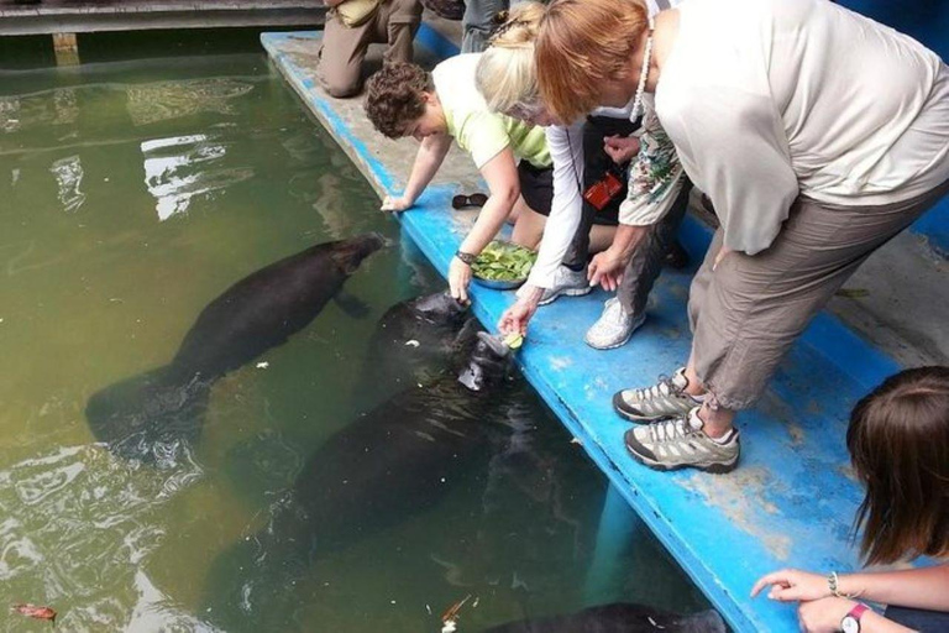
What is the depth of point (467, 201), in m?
4.86
